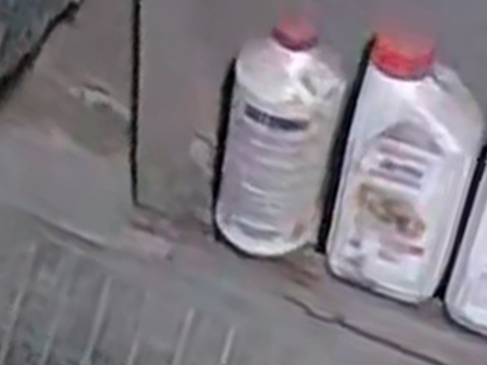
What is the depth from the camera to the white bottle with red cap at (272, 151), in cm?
109.4
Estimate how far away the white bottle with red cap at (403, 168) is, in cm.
108.1
